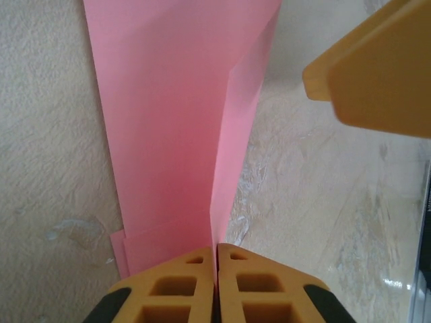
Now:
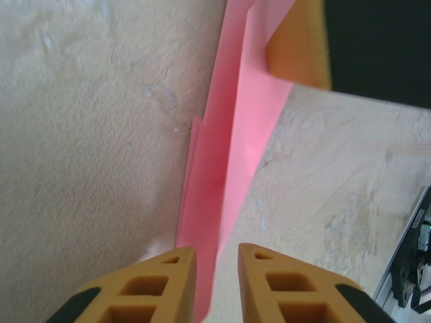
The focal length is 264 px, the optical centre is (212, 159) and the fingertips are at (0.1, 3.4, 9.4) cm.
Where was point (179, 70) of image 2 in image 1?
[92, 185]
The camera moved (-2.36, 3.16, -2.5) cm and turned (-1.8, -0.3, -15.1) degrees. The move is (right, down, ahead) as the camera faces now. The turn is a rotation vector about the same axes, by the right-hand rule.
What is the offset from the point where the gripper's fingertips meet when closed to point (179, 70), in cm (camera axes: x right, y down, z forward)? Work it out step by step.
Same point in image 1: (92, 185)
Lens distortion: small
Corrected for the turn = (92, 185) rotated by (1.8, 0.3, 15.1) degrees = (92, 145)
Shift in x = 92 - 179 = -87 px
Pixels from centre = 92 - 212 = -120 px
Depth = (focal length * move right - pixels from centre * move ahead) / shift = (264 * (-2.36) - (-120) * (-2.5)) / (-87) = (-623.04 - 300) / (-87) = -923.04 / (-87) = 10.6 cm
Right of the camera = (x - centre x) * depth / focal length = (179 - 212) * 10.6 / 264 = -1.3 cm
Down from the camera = (y - centre y) * depth / focal length = (70 - 159) * 10.6 / 264 = -3.6 cm
Offset = (right, down, depth) - fingertips = (-1.3, -3.6, 10.6) - (0.1, 3.4, 9.4) = (-1.4, -7.0, 1.2) cm
Is that point where the fingertips would close? no
